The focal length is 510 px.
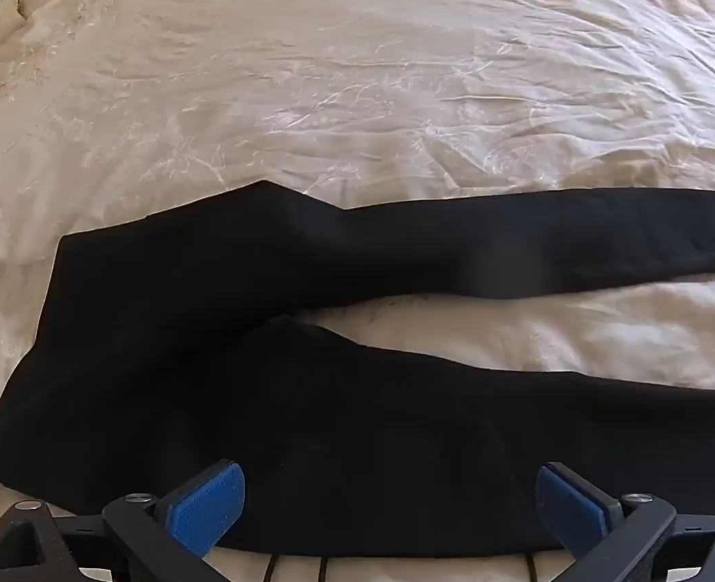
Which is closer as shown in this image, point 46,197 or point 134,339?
point 134,339

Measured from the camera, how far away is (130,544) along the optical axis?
0.075 m

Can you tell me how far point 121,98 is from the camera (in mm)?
712

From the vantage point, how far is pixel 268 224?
43.1 cm

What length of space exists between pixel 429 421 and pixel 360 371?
0.062 m

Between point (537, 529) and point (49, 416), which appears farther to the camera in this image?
point (49, 416)

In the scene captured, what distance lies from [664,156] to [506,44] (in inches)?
11.78

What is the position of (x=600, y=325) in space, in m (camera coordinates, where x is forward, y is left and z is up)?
(0.373, -0.194, -0.024)

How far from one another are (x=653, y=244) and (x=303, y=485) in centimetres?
36.9

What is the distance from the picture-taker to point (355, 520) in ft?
0.972

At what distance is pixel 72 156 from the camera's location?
623mm

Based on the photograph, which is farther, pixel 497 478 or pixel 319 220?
pixel 319 220

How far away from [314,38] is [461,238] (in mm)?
504

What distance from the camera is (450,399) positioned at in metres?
0.349

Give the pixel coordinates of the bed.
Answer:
(396,67)

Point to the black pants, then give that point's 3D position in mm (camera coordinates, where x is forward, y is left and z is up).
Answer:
[273, 402], at (356, 61, -79)

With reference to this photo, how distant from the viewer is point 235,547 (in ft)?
0.953

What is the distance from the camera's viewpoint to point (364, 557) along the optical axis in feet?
0.922

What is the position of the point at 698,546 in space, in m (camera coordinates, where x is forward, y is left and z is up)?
(0.073, -0.067, -0.048)
